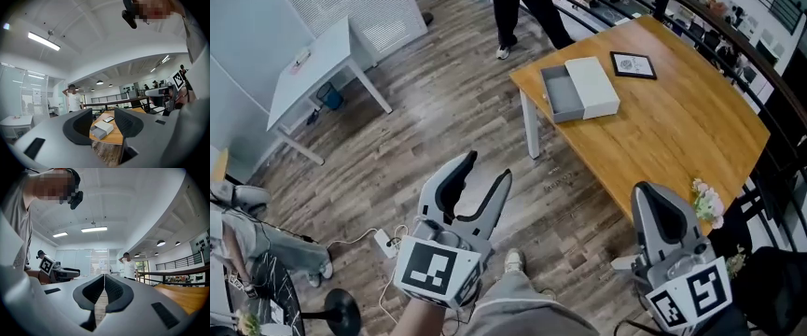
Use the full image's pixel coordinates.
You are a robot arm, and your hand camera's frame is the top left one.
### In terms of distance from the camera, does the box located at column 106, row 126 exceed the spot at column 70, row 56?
No

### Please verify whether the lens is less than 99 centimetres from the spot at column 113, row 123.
Yes

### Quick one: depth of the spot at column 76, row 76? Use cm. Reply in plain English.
Looking through the camera, the spot at column 76, row 76 is about 225.4 centimetres away.

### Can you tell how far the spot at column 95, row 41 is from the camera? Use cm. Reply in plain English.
In camera coordinates, the spot at column 95, row 41 has a depth of 200.3 centimetres.

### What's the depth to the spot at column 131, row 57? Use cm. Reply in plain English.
The z-distance from the camera to the spot at column 131, row 57 is 138.4 centimetres.

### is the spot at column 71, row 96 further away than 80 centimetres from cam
Yes

